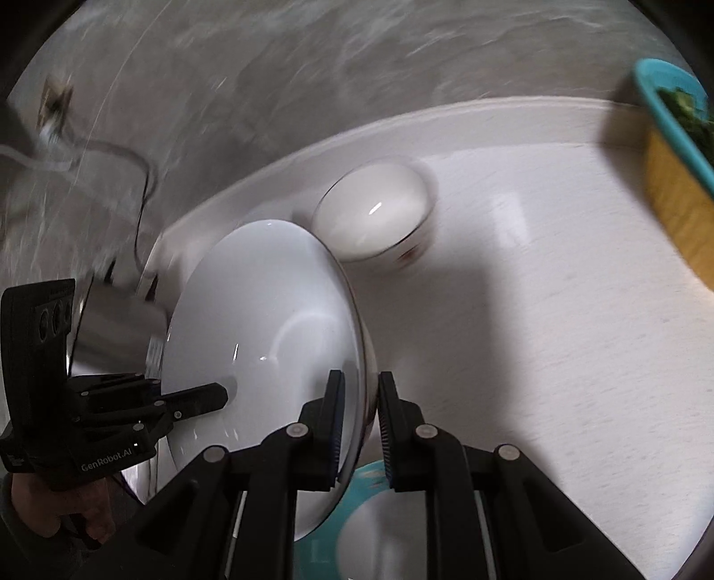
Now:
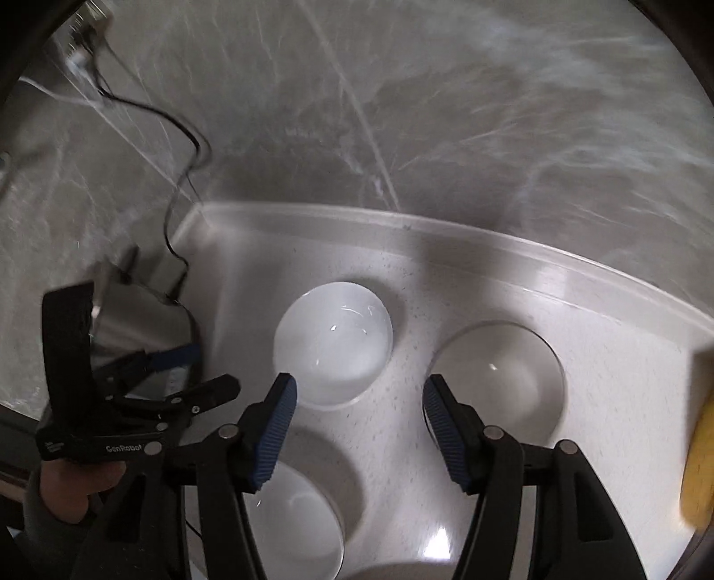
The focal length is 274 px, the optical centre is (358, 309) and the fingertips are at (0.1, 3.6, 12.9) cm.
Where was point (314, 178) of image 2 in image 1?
[227, 160]
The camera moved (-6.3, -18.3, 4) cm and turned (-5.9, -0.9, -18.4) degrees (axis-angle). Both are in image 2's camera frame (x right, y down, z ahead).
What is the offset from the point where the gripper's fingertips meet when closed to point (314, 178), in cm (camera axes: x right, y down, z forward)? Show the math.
In image 1: (227, 160)
Lens distortion: too large to triangulate
Estimated depth ≈ 30.2 cm
Right of the camera ≈ -5.3 cm
Down from the camera ≈ -15.9 cm
From the fingertips = (right, down, depth) − fingertips = (-5.3, -15.9, 30.2) − (0.1, 3.6, 12.9) = (-5.4, -19.5, 17.3) cm
Is that point where the fingertips would close? no
